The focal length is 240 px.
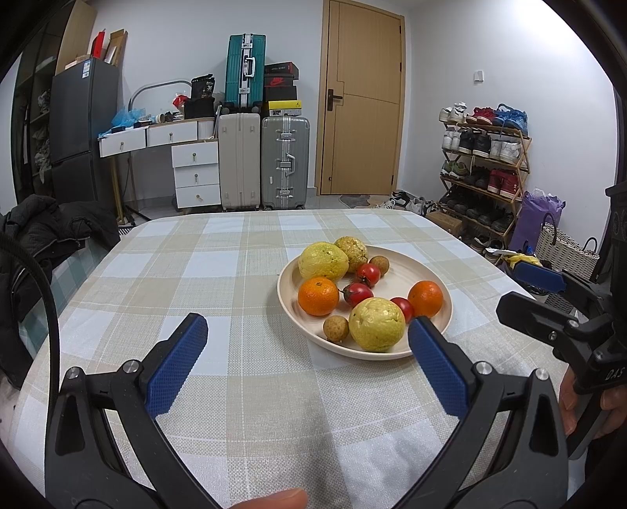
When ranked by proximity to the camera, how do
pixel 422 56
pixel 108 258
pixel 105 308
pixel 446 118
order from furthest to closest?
pixel 422 56 > pixel 446 118 > pixel 108 258 > pixel 105 308

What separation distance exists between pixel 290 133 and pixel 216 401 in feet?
5.994

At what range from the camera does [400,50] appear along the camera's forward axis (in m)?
1.930

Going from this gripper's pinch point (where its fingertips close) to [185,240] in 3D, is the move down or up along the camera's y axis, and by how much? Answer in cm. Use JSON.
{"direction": "up", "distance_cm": 4.4}

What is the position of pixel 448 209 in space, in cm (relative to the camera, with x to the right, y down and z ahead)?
(114.8, -29.6, 171.1)

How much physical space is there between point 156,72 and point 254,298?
2.506 metres

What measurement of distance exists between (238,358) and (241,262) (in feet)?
0.616

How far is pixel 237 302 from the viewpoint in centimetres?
28.9

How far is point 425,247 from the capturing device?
456 millimetres

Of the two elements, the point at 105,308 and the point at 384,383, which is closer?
the point at 384,383

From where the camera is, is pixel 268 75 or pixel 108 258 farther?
pixel 268 75

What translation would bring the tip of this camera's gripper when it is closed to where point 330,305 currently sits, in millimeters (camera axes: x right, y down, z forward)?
(25, 31, 127)

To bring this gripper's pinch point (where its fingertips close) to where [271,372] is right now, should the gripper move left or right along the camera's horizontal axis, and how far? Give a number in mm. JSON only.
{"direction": "left", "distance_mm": 34}

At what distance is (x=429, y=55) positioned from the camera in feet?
5.751

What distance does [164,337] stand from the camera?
0.719 ft

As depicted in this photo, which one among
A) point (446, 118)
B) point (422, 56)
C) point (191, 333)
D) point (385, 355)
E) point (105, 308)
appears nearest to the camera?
point (191, 333)

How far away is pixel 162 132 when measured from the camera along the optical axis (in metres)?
1.463

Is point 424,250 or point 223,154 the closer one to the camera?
point 424,250

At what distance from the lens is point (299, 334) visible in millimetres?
248

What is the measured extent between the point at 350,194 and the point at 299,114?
1.148 meters

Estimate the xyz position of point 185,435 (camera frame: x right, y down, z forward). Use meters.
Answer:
(-0.097, 0.151, 0.127)

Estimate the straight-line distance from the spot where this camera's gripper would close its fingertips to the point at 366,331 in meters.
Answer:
0.098

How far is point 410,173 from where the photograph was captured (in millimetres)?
2501

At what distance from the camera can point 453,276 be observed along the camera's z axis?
359 millimetres

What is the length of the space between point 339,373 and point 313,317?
77 mm

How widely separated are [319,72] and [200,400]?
2.586 metres

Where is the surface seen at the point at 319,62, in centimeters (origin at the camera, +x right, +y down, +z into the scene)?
(11.6, -182.5, 189.3)
